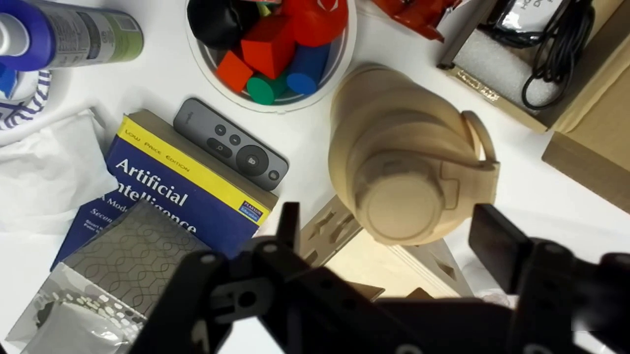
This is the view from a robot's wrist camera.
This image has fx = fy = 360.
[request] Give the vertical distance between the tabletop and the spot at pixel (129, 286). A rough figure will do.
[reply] About 157 mm
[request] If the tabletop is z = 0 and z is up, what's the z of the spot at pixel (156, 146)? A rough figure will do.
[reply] About 41 mm
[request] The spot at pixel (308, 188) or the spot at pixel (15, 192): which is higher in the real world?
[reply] The spot at pixel (15, 192)
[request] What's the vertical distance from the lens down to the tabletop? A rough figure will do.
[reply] About 405 mm
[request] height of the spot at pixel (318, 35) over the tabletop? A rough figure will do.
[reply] About 62 mm
